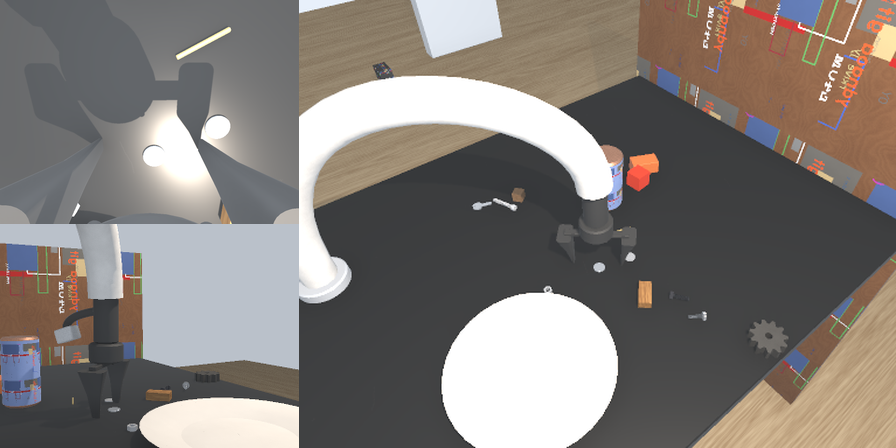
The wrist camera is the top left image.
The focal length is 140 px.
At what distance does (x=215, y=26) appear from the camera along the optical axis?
10.0cm

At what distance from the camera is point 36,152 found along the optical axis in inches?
5.09

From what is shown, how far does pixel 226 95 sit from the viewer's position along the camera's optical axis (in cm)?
11.4

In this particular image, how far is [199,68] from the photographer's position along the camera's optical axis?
10.8 centimetres

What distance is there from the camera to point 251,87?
0.369ft

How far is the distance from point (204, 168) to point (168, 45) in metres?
0.114

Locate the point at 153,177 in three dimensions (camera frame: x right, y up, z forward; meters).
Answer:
(0.004, -0.064, 0.137)

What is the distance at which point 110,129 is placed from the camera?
0.123m

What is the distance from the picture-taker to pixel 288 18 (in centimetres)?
9.9

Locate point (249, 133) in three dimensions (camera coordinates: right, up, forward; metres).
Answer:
(0.088, -0.019, 0.124)

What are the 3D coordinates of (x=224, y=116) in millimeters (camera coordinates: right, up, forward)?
(64, -4, 119)

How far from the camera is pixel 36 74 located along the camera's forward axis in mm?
110

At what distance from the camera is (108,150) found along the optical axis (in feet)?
0.422
